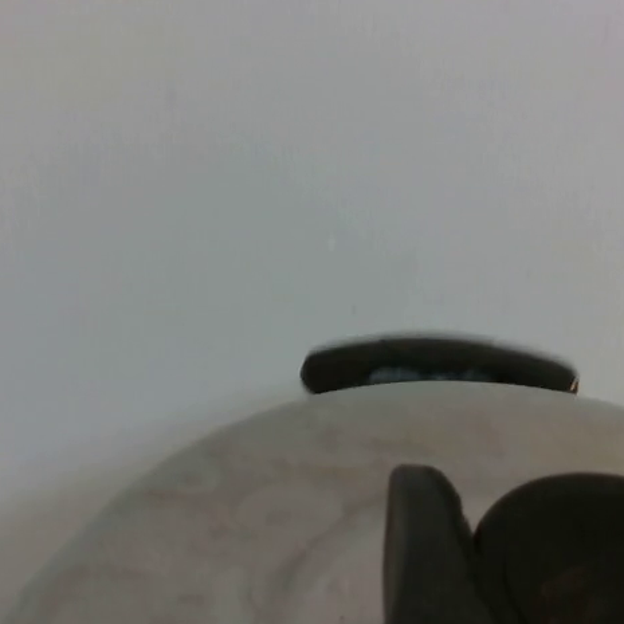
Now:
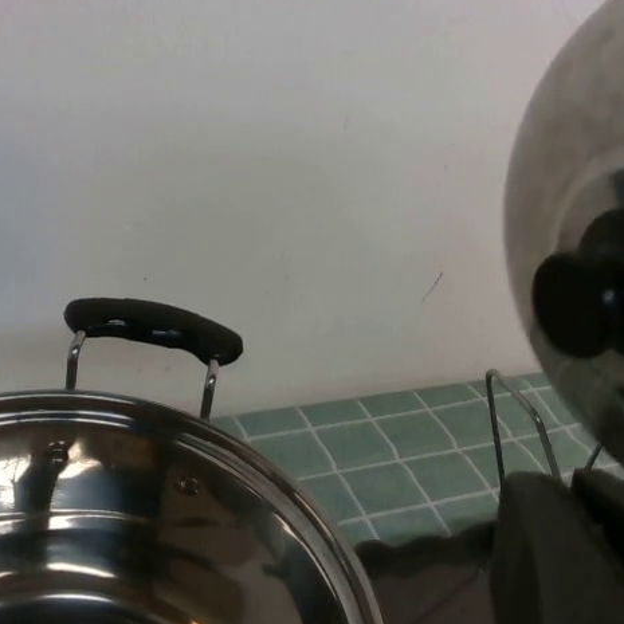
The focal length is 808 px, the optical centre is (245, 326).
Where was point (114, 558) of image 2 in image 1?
out of view
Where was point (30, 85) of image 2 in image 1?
[207, 49]
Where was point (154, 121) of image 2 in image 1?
[362, 74]
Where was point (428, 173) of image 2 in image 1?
out of view
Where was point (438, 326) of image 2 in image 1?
out of view
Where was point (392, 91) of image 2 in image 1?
out of view
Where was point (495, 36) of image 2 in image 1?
out of view
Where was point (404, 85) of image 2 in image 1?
out of view
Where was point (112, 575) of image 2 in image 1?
out of view
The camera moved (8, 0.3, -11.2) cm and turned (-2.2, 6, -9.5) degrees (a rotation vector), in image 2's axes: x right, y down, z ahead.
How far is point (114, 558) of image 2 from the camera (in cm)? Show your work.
Same point in image 1: out of view, so can't triangulate
Estimated depth ≈ 42.1 cm
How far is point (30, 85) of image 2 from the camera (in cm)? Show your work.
Same point in image 1: (207, 49)
Lens distortion: small
Corrected for the turn = (207, 49) rotated by (2.2, -6, 9.5) degrees = (171, 2)
Parallax in x = 171 − 30 = 141 px
Pixels from centre = 171 − 245 = -74 px
Depth = (focal length × move right − pixels from centre × move ahead) ÷ parallax = (808 × 8 − (-74) × (-11.2)) ÷ 141 = (6464 − 828.8) ÷ 141 = 5635.2 ÷ 141 = 40.0 cm
